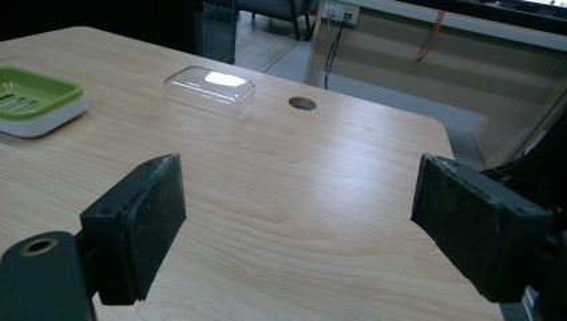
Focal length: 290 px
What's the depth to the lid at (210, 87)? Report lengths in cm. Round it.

44 cm

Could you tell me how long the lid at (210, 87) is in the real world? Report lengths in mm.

132 mm

